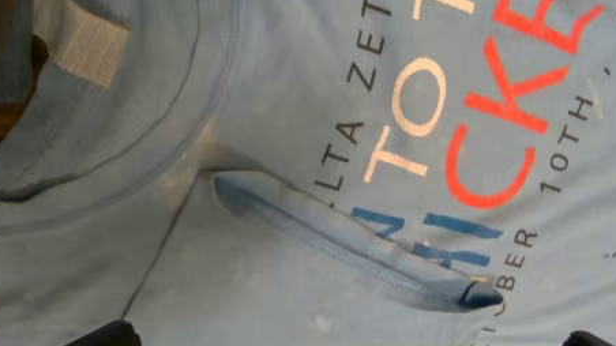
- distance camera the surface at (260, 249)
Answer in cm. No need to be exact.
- 24 cm
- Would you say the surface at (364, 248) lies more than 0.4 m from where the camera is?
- no
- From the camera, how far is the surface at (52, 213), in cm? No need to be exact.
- 22 cm
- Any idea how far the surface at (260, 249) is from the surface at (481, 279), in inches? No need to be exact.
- 6 in
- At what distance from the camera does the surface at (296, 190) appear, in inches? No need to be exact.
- 9 in
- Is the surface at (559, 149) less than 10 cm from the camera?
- no
